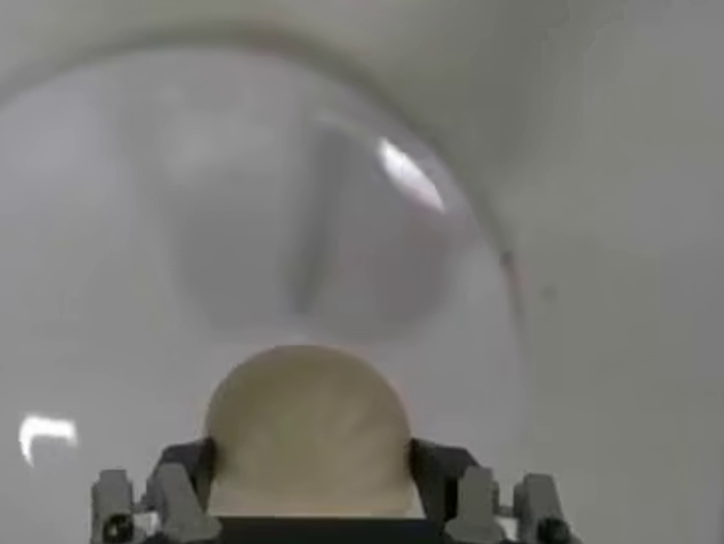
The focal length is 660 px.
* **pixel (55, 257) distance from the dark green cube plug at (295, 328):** dark green cube plug not found
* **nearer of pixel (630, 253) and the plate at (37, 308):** the plate at (37, 308)
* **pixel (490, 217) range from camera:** 0.362 m
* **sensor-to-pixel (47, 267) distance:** 0.303 m
